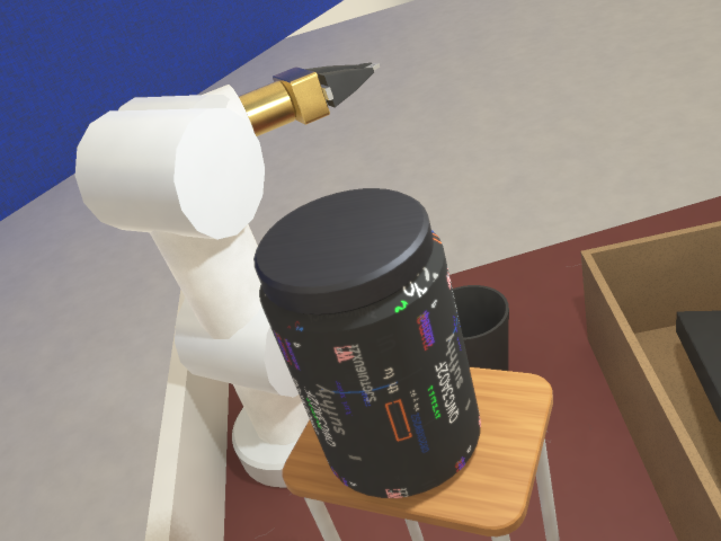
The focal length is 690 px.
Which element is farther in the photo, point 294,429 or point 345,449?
point 294,429

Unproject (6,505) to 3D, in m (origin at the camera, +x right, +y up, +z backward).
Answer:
(-0.922, -0.611, -1.802)

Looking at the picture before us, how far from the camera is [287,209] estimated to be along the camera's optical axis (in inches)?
108.24

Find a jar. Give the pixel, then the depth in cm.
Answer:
(372, 338), 28.8 cm

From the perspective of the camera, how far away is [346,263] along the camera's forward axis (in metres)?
0.288

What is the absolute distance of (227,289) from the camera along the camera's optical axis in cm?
57.4

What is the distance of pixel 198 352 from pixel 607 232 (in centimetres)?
55.5

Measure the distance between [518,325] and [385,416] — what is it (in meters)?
0.510

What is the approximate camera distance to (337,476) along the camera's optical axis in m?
0.366

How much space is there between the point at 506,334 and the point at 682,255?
192 mm

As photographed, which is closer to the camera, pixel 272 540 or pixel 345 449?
pixel 345 449

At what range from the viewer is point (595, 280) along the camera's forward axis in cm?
64.1

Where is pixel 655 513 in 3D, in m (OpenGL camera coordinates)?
(0.245, -0.202, -0.568)

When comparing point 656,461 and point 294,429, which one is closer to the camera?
point 656,461

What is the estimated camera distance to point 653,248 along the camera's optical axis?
67.1 cm

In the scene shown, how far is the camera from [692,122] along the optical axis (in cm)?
251.4

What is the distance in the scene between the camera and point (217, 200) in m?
0.518

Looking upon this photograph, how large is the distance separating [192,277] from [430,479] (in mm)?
299
